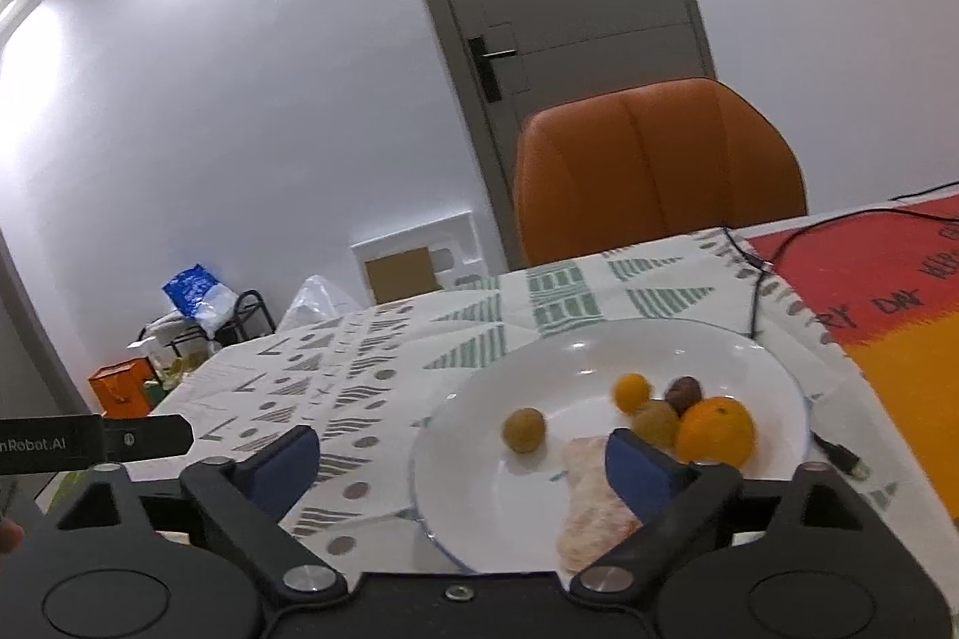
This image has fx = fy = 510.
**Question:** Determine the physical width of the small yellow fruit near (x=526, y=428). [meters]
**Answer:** around 0.026 m

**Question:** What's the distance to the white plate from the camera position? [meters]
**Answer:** around 0.256 m

